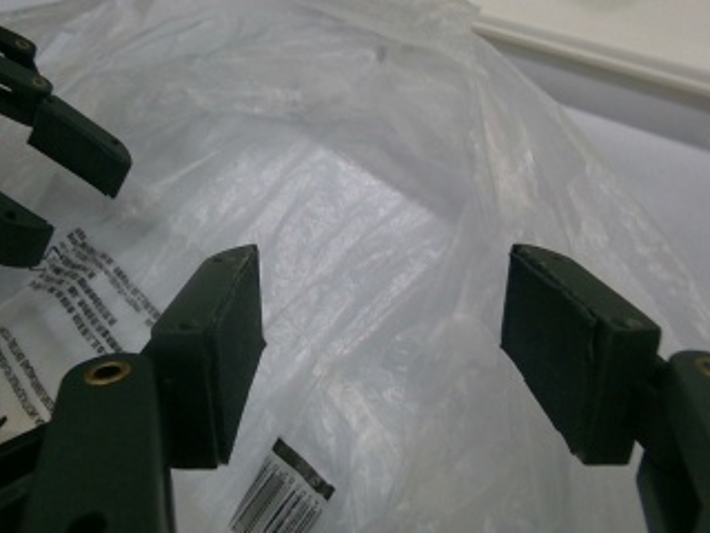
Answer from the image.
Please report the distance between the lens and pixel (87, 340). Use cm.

19.9

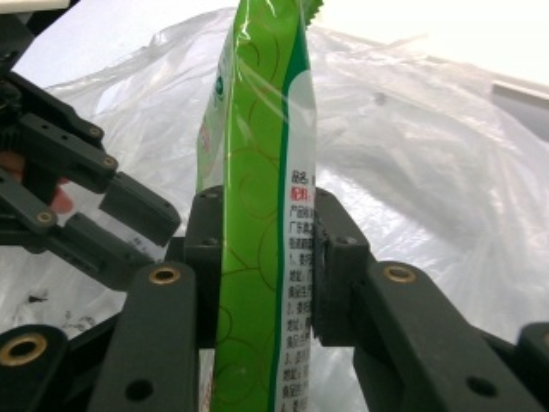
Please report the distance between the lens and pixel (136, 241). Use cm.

22.3

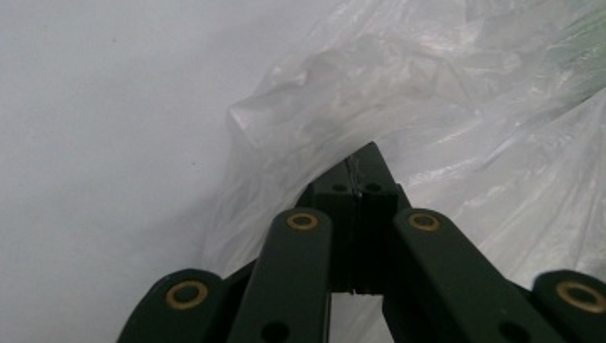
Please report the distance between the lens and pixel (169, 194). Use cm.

9.8

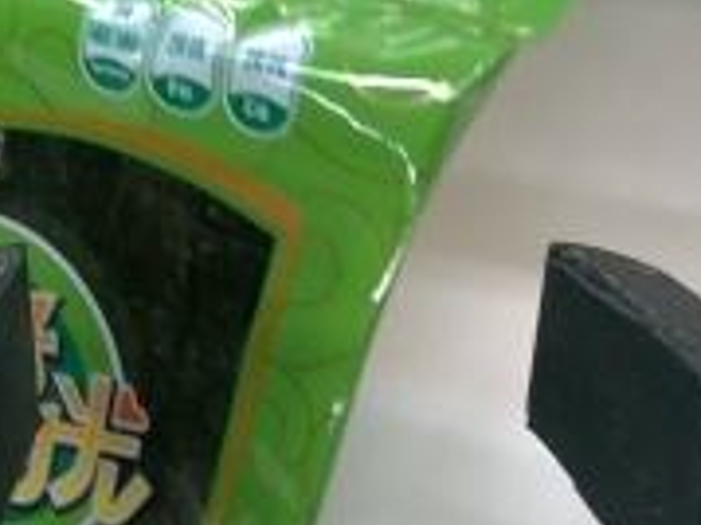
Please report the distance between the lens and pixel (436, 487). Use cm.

15.6

